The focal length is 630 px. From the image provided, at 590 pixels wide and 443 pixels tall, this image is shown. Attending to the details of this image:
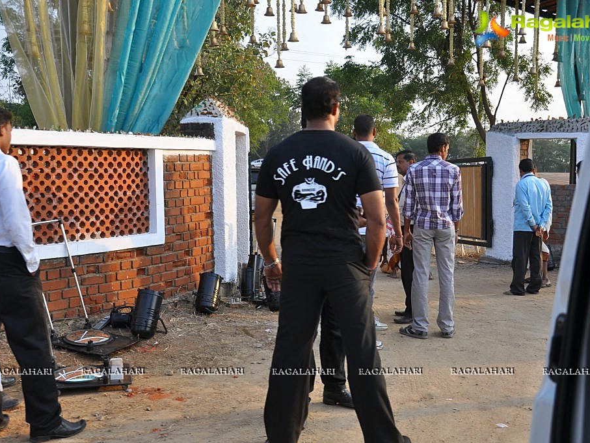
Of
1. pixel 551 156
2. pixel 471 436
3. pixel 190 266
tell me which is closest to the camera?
pixel 471 436

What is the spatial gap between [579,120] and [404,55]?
25.6 feet

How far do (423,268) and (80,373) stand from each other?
3281mm

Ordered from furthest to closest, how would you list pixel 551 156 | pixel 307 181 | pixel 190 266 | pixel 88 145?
1. pixel 551 156
2. pixel 190 266
3. pixel 88 145
4. pixel 307 181

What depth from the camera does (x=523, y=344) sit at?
6.02m

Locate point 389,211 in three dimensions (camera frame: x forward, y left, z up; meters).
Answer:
(5.01, -0.76, 0.08)

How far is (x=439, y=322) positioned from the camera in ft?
20.7

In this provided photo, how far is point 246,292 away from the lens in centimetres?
764

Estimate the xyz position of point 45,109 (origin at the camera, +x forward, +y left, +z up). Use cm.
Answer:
(660, 261, 117)

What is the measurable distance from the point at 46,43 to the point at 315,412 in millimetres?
4791

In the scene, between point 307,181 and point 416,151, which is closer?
point 307,181

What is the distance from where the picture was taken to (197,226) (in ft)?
24.4

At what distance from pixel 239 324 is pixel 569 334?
210 inches

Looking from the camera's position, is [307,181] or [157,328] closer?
[307,181]

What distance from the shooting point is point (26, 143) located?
5488 mm

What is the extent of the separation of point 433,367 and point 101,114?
14.1ft

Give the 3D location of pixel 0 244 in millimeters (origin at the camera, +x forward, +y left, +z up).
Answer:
(3677, 1711, -134)

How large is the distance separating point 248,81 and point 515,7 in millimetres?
5698

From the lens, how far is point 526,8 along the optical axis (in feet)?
44.8

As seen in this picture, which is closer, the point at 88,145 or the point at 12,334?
the point at 12,334

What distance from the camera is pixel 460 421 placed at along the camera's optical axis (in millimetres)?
4154

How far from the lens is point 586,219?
1.55 metres

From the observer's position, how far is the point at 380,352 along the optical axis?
227 inches
